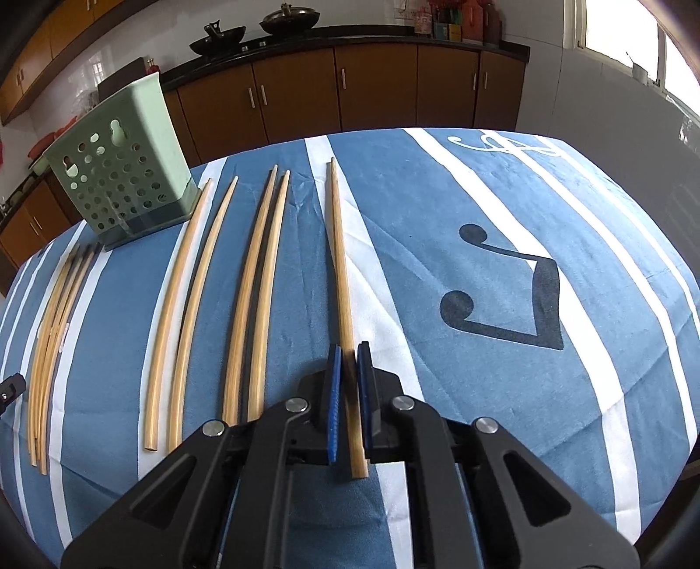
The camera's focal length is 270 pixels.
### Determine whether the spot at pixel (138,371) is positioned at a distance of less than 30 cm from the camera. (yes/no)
yes

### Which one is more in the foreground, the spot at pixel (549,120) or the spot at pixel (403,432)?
the spot at pixel (403,432)

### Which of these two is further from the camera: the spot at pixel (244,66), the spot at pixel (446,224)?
the spot at pixel (244,66)

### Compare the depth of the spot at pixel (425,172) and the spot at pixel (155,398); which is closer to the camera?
the spot at pixel (155,398)

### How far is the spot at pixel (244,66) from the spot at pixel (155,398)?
roughly 133.7 cm

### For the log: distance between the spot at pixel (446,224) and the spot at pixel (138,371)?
roughly 24.0 cm

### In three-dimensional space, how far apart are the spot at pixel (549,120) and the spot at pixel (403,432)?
roughly 177.8 cm

